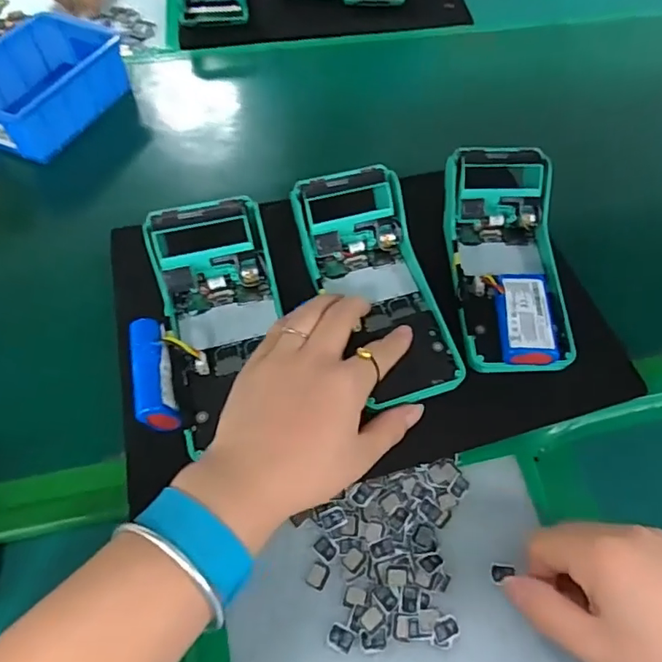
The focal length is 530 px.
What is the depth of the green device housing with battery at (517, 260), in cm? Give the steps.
Edges: (491, 148), (520, 372)
Real size: about 16.3 cm
Size in pixels = sqrt((520 - 491)^2 + (372 - 148)^2) = 226 px
Depth = focal length * real size / size in pixels = 530 * 16.3 / 226 = 38.2 cm
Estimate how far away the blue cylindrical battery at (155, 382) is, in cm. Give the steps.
Edges: (138, 318), (161, 432)
Real size: about 7.3 cm
Size in pixels = sqrt((161 - 138)^2 + (432 - 318)^2) = 116 px
Depth = focal length * real size / size in pixels = 530 * 7.3 / 116 = 33.4 cm
